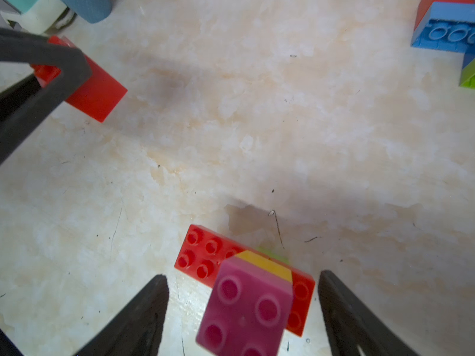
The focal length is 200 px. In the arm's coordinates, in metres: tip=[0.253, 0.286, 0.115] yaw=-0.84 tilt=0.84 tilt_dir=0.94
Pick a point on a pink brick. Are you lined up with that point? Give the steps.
Pink brick: pixel (246, 311)
Going straight down, the gripper lands at: (244, 285)
Gap right in the image ≈ 0.004 m
Gap up in the image ≈ -0.006 m
Image right, in the arm's axes = (cos(yaw), sin(yaw)) = (cos(-0.84), sin(-0.84)) = (0.667, -0.745)
Image up, in the arm's axes = (-sin(yaw), cos(yaw)) = (0.745, 0.667)
Move = gap right × image right + gap up × image up = 0.004 × (0.667, -0.745) + (-0.006) × (0.745, 0.667) = (-0.002, -0.007) m
Goal = tip + move = (0.253, 0.286) + (-0.002, -0.007) = (0.251, 0.279) m
Length of the move = √((-0.002)² + (-0.007)²) = 0.007 m
Lined up (within 0.02 m)? 0.007 < 0.02, so yes
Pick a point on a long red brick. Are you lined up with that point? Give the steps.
Long red brick: pixel (209, 256)
Going straight down, the gripper lands at: (244, 285)
Gap right in the image ≈ -0.036 m
Gap up in the image ≈ 0.011 m
Image right, in the arm's axes = (cos(yaw), sin(yaw)) = (cos(-0.84), sin(-0.84)) = (0.667, -0.745)
Image up, in the arm's axes = (-sin(yaw), cos(yaw)) = (0.745, 0.667)
Move = gap right × image right + gap up × image up = -0.036 × (0.667, -0.745) + 0.011 × (0.745, 0.667) = (-0.016, 0.034) m
Goal = tip + move = (0.253, 0.286) + (-0.016, 0.034) = (0.237, 0.320) m
Length of the move = √((-0.016)² + 0.034²) = 0.038 m
Lined up (within 0.02 m)? 0.038 ≥ 0.02, so no
